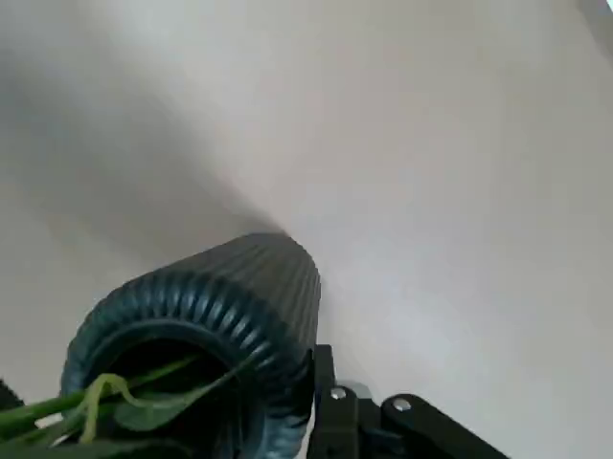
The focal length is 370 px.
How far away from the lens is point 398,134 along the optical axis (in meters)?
0.347

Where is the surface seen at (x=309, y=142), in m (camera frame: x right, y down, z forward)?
(0.002, -0.082, 0.340)

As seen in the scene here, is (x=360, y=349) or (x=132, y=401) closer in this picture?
(x=132, y=401)

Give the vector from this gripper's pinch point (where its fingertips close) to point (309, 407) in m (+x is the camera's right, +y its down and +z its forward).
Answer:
(0.009, 0.007, -0.026)

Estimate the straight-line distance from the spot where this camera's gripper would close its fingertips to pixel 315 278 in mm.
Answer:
153

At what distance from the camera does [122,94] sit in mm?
323

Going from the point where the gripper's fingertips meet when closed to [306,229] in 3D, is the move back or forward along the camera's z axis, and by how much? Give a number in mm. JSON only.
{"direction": "forward", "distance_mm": 190}

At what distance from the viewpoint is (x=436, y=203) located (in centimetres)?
35.6

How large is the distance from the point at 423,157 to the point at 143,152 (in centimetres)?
25.7

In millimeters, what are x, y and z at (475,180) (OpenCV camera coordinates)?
(162, -49, 358)

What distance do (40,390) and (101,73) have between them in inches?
11.37

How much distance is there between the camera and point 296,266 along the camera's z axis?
0.793ft

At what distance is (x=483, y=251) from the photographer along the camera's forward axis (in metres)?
0.365

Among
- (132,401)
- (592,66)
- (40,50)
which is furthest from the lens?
(592,66)

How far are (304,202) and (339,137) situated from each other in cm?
6.8

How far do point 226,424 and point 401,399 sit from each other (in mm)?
52

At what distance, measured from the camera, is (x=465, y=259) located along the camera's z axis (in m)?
0.363

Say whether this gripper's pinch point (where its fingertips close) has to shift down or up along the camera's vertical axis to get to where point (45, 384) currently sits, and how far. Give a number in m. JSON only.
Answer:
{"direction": "down", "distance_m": 0.085}

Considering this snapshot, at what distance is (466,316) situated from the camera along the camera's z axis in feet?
1.205

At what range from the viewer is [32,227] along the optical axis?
32.3 cm

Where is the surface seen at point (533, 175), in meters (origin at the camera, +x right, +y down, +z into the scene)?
(0.222, -0.055, 0.363)

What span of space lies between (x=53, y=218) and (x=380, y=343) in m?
0.321

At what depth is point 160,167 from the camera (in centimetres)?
33.0

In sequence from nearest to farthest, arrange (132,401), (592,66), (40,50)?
(132,401) → (40,50) → (592,66)

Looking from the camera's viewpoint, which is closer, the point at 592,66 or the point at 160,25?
the point at 160,25

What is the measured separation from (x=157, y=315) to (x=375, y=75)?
0.984 ft
